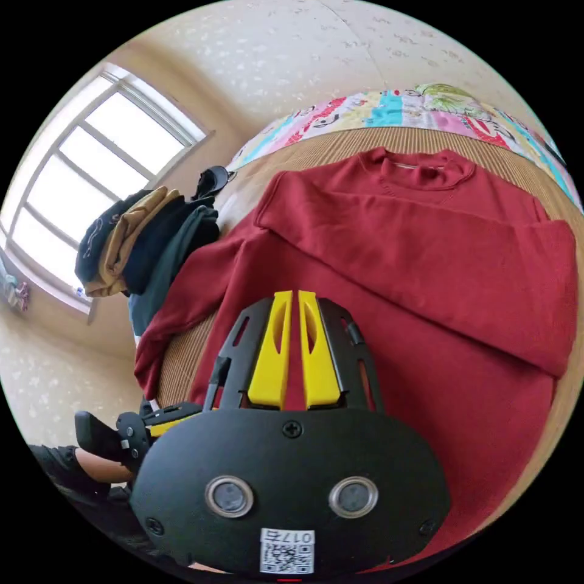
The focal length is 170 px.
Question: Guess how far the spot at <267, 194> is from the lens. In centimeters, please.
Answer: 34.3 cm

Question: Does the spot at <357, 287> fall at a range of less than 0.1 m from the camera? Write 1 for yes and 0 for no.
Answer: 0

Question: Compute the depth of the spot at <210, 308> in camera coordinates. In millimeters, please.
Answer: 341 mm

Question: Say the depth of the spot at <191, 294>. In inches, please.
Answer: 14.1 in

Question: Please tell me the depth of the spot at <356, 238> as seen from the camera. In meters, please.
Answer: 0.233 m

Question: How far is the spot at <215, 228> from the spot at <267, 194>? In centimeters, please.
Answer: 24.4 cm

